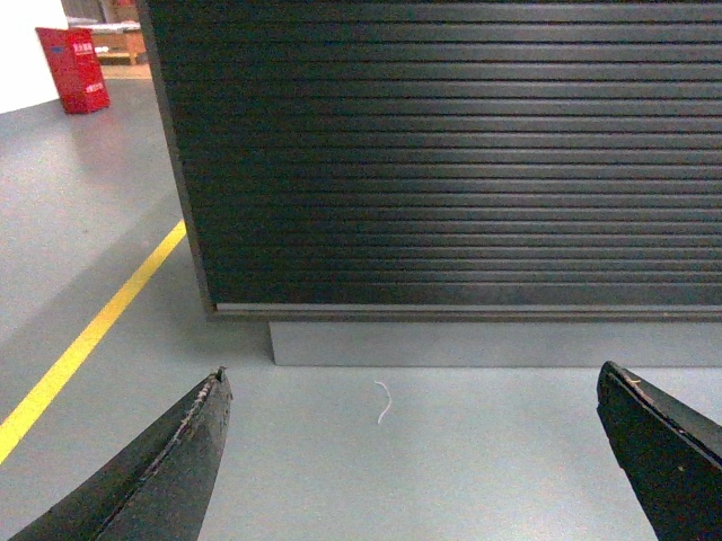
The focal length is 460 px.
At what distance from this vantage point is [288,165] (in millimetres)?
669

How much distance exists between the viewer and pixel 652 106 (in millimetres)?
622

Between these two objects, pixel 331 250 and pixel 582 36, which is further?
pixel 331 250

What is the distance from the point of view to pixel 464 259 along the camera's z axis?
2.435 feet

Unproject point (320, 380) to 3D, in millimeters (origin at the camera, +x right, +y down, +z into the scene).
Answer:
(-99, 200, 906)

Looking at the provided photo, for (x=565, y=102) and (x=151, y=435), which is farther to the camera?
(x=565, y=102)

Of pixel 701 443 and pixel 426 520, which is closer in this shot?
pixel 701 443

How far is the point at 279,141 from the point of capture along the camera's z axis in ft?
2.137

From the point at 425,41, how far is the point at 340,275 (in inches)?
14.49

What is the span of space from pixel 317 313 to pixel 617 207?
510mm

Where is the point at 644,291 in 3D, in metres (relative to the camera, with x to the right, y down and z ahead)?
(0.464, 0.020, 0.767)

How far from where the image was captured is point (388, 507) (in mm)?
675

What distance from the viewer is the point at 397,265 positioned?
2.448 feet

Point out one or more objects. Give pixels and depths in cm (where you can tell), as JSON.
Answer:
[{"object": "checkout", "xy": [451, 158], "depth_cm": 66.1}, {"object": "red box", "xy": [75, 68]}]

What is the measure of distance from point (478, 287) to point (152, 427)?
0.719m

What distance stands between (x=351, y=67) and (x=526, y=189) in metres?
0.308

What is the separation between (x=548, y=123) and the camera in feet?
2.087

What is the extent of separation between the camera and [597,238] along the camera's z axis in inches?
28.36
